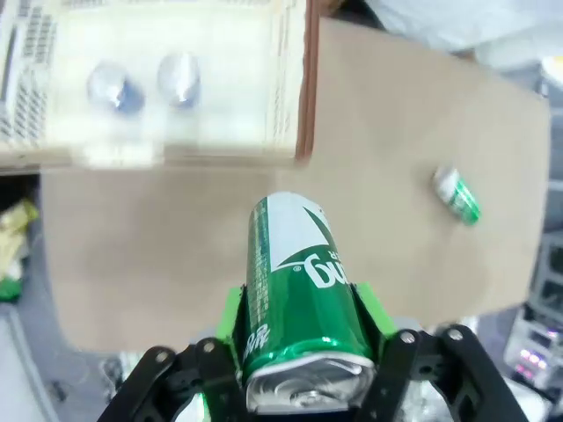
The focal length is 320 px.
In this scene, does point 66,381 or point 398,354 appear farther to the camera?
point 66,381

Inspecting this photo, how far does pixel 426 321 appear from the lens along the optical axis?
65.5 centimetres

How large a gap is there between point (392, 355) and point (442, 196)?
57.0 cm

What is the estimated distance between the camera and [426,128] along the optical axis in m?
0.57

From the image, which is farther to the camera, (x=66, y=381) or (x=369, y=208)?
(x=66, y=381)

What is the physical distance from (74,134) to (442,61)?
0.70m

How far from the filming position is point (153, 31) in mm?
421

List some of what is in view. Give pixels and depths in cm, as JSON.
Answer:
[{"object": "can", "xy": [295, 281], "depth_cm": 12.5}, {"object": "basket", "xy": [307, 98], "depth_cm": 30.2}]

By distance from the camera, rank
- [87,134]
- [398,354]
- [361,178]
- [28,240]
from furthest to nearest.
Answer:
[28,240] → [361,178] → [87,134] → [398,354]

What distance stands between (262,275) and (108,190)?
0.42m

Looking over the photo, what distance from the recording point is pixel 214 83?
46.4cm

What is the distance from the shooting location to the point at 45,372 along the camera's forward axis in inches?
51.72

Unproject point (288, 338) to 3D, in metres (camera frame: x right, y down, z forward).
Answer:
(0.002, 0.041, 0.101)

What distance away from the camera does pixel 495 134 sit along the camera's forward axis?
0.61 m

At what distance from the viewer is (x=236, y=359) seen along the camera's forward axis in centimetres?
10.6

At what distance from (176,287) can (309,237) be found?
0.42 meters

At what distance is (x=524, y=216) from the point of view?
0.69 m

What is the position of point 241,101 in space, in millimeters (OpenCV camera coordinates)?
(-64, -180, 478)
